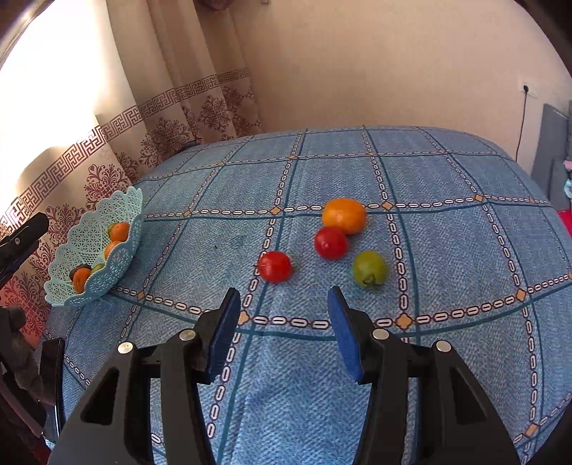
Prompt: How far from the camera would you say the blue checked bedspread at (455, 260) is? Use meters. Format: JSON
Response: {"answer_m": 0.154}

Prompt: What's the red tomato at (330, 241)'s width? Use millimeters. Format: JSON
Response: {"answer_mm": 28}

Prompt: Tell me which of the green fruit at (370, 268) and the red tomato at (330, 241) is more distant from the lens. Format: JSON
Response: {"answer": "red tomato"}

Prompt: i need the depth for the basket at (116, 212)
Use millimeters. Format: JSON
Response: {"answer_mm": 292}

